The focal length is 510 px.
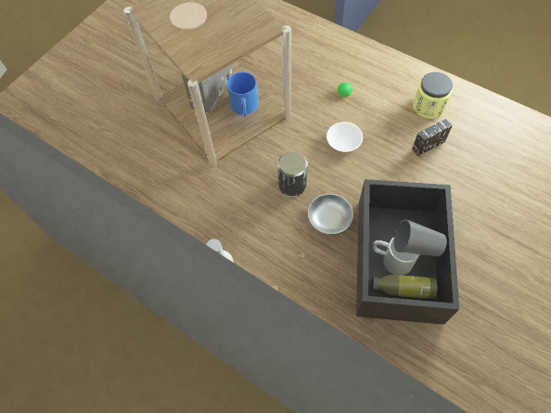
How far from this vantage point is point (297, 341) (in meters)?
0.827

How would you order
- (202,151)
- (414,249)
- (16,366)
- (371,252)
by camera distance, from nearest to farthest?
(414,249) < (371,252) < (202,151) < (16,366)

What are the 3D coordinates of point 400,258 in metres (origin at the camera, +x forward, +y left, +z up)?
(1.247, -0.303, -0.126)

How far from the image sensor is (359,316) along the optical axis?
1.183 meters

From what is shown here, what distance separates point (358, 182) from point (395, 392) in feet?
2.381

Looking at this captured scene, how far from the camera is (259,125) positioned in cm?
143.8

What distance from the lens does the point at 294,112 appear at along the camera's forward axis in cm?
147.1

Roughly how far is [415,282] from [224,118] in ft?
2.266

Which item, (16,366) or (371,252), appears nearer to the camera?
(371,252)

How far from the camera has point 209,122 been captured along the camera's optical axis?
4.750ft

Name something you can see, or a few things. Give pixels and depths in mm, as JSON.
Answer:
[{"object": "cup", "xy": [418, 239], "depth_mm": 1104}, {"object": "bottle", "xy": [406, 286], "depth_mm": 1169}, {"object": "box", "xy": [431, 136], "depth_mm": 1330}, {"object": "bowl", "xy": [330, 213], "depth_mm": 1312}]

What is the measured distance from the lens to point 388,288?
1176 mm

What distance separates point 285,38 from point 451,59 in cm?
156.0

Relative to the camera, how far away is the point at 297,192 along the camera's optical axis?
52.00 inches

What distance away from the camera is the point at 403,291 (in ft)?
3.845

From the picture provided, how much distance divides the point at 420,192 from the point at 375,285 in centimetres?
24.9

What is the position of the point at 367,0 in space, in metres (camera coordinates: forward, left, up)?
(2.488, -0.449, 1.004)
